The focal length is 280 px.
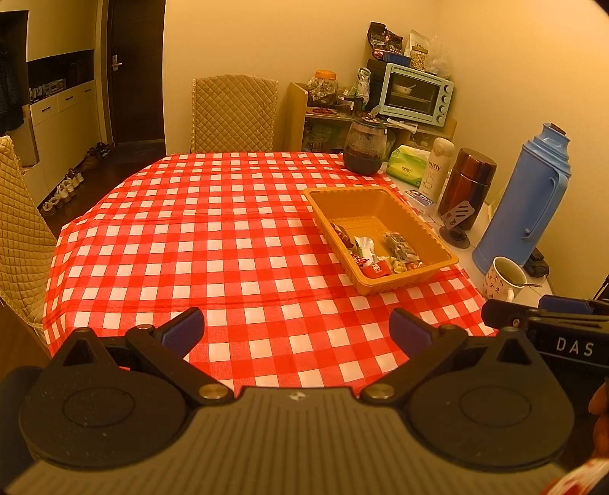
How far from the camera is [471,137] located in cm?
123.0

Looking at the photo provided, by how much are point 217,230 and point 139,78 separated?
9.737 feet

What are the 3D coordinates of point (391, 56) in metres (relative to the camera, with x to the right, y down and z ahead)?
(0.477, -0.928, 1.161)

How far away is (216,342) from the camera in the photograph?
1.153 ft

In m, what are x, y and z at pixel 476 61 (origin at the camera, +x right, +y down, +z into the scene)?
(0.939, -0.932, 1.037)

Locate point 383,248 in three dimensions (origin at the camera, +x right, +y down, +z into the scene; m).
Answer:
(0.173, 0.015, 0.553)

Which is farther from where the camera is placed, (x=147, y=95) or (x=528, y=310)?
(x=147, y=95)

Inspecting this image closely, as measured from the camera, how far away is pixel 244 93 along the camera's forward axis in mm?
1247

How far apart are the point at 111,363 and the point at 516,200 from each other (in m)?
0.62

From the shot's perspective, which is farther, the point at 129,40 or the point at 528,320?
the point at 129,40

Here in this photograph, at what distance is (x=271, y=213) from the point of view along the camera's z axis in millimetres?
605

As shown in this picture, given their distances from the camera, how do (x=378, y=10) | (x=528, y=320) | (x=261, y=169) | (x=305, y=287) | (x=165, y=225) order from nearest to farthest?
(x=528, y=320) → (x=305, y=287) → (x=165, y=225) → (x=261, y=169) → (x=378, y=10)

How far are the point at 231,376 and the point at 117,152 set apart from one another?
3.18 m

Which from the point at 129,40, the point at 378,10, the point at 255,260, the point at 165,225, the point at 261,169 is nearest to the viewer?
the point at 255,260

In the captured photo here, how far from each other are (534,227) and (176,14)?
174.4 centimetres

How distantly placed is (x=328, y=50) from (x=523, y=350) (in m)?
1.69

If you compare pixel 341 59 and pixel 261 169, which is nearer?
pixel 261 169

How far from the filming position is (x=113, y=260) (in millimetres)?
438

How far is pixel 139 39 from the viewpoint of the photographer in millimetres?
2104

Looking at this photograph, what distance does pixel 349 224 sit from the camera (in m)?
0.61

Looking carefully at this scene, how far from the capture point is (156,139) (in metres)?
2.83

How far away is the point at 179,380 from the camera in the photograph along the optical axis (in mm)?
63

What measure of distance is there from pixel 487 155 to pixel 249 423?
59.73 inches
